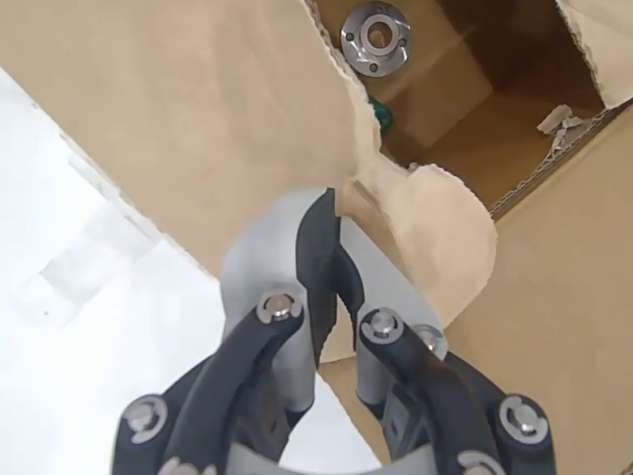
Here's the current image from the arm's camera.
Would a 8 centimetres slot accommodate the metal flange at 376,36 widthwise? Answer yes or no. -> Yes.
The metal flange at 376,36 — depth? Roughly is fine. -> 30 centimetres, roughly.
